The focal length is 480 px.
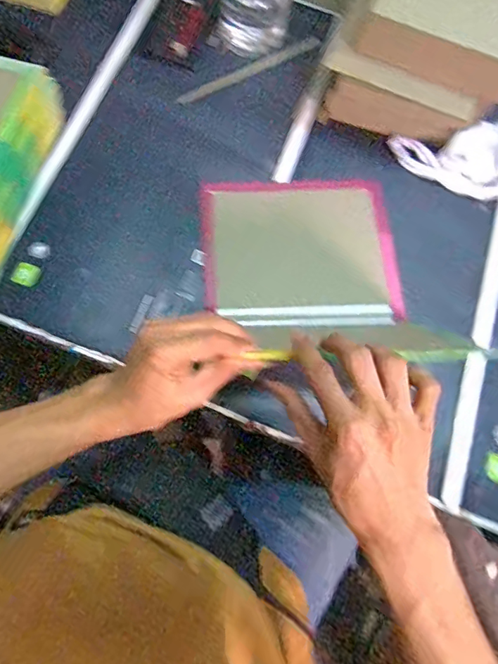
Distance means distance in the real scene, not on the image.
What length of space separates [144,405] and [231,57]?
52.4cm

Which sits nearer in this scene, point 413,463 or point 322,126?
point 413,463

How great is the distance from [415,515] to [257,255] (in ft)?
1.601

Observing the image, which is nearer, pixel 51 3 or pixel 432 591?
pixel 432 591

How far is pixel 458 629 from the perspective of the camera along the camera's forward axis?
354 millimetres

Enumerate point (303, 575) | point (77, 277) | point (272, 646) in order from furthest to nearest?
point (303, 575) > point (77, 277) > point (272, 646)

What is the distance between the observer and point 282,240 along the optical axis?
76.6 cm

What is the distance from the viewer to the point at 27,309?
1.778ft

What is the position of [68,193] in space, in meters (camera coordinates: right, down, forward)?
(-0.233, -0.179, 0.569)

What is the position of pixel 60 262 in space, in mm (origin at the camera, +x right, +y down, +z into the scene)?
(-231, -86, 551)

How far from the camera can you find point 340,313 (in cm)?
59.4

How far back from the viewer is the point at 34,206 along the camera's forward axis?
557 mm

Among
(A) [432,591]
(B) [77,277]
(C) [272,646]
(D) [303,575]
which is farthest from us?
(D) [303,575]

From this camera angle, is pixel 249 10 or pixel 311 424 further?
pixel 249 10

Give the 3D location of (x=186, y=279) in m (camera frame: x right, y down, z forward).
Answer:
(-0.078, -0.067, 0.570)

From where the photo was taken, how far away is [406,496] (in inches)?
13.99

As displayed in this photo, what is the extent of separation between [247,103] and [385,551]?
55.2 cm

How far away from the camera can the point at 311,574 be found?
24.29 inches

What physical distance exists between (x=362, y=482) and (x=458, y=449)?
272mm

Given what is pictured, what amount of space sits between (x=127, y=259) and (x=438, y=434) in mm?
410

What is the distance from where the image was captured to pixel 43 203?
0.560 m

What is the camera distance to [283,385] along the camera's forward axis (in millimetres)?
403

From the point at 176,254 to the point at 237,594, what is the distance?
35.5 centimetres
